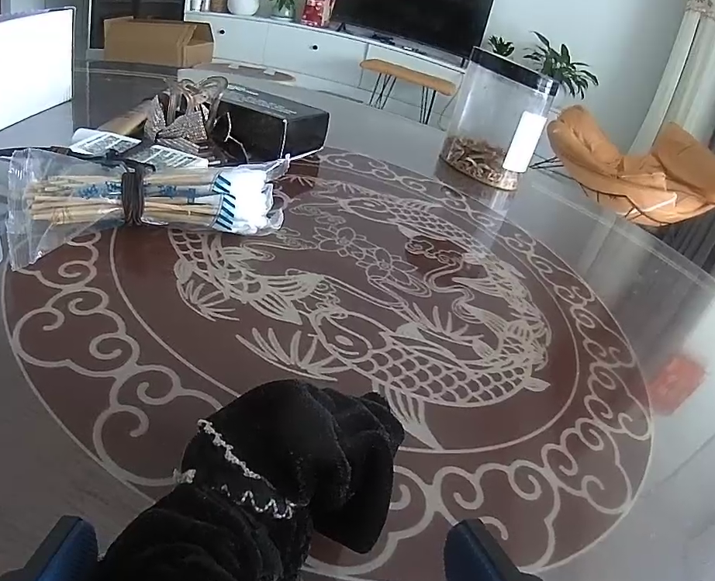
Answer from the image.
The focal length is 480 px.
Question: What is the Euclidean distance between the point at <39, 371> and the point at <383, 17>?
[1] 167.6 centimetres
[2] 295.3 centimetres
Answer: 2

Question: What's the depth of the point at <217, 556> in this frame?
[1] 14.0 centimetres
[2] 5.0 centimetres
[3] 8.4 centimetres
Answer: 3

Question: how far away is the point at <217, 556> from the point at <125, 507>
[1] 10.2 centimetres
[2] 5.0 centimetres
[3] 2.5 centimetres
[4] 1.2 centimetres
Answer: 2

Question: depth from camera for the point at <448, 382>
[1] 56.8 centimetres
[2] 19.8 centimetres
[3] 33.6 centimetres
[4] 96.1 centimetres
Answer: 2

